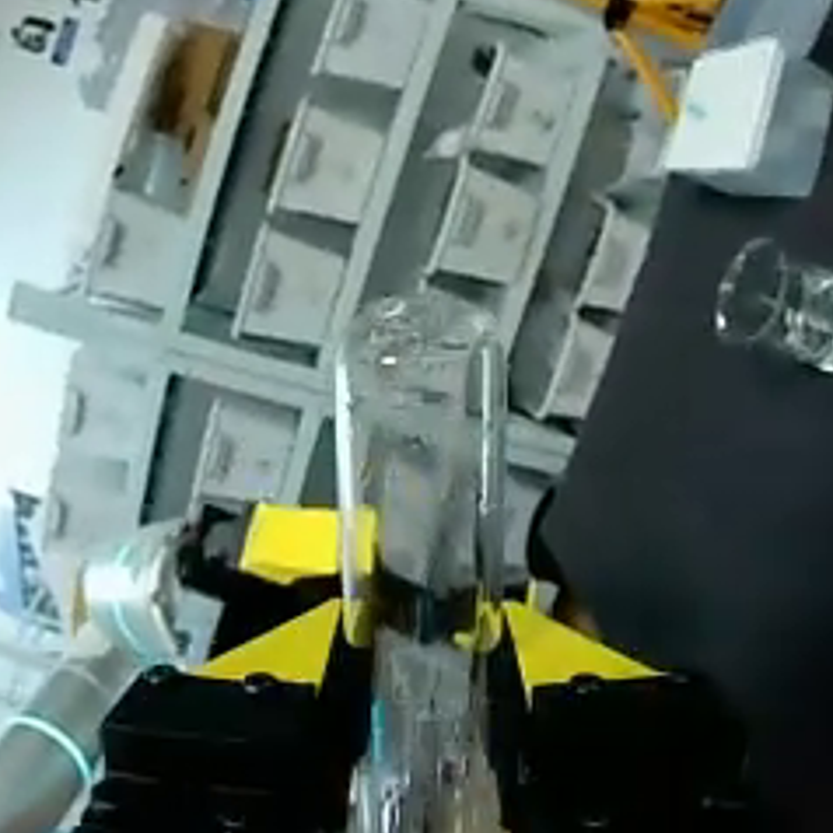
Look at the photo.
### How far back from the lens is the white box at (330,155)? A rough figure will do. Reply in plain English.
From the viewpoint of this photo, the white box at (330,155) is 6 ft away.

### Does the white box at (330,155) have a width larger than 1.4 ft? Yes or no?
No.

